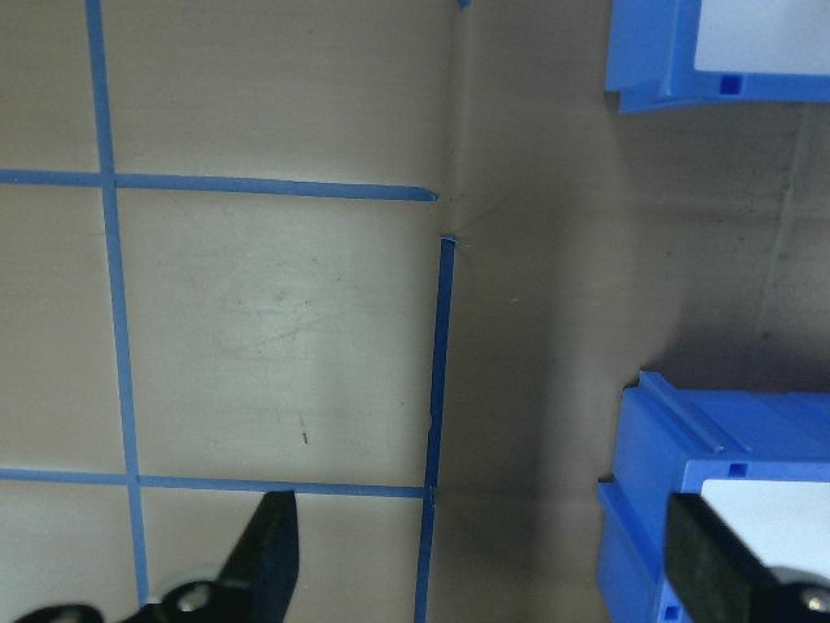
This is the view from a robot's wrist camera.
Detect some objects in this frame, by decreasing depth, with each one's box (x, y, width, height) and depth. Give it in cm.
- blue plastic bin: [598, 373, 232, 250]; 37.1 cm
- blue plastic bin: [606, 0, 224, 113]; 31.7 cm

